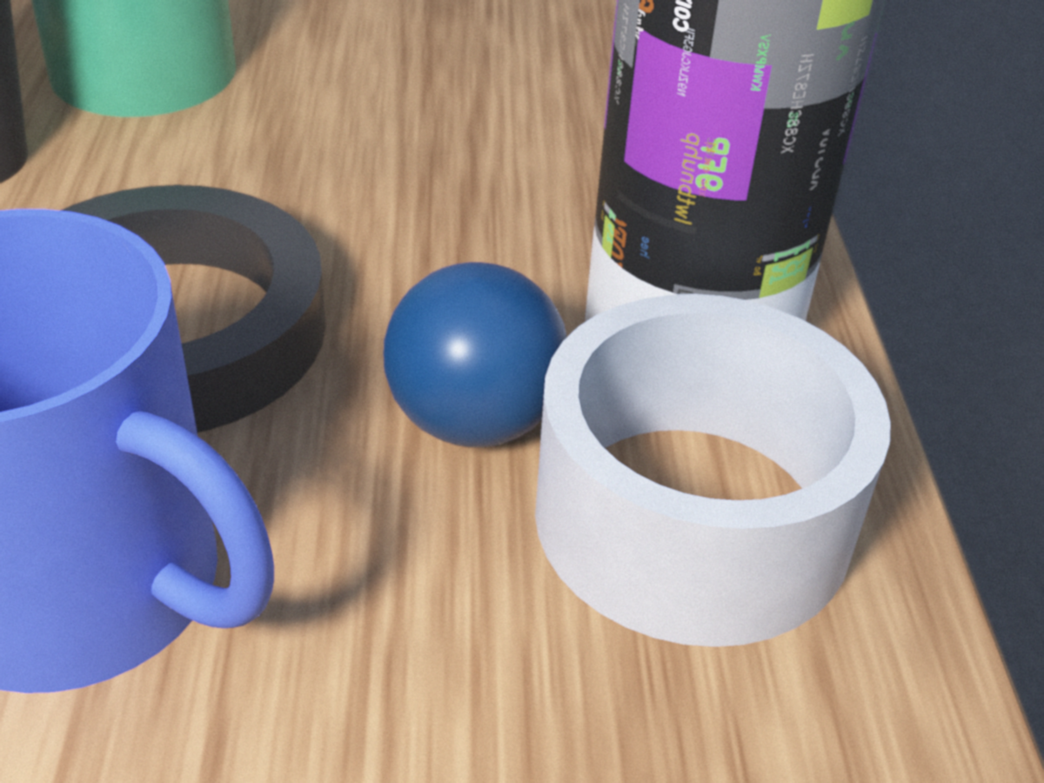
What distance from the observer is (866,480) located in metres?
0.33

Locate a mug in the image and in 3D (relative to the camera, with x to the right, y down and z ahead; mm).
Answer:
[90,472], at (-97, 18, 285)

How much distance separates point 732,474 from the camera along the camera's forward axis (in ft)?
1.29

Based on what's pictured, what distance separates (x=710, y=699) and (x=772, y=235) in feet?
0.46

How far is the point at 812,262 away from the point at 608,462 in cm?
11.8

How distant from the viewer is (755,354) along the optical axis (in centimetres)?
38.2

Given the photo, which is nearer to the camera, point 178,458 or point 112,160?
point 178,458

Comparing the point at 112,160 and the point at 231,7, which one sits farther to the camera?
the point at 231,7

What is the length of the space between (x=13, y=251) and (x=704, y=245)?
0.19m

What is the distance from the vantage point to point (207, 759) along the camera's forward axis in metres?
0.31

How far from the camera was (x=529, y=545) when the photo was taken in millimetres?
370

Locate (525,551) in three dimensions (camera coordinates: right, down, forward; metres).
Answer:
(0.001, 0.046, 0.368)

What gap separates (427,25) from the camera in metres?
0.61

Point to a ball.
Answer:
(472, 353)

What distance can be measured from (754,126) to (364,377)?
0.15 m

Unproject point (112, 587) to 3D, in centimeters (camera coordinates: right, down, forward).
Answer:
(-10.0, 4.8, 31.0)

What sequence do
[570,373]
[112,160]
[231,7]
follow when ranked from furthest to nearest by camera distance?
[231,7], [112,160], [570,373]

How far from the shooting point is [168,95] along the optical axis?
0.54m

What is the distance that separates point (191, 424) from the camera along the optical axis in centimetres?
32.2
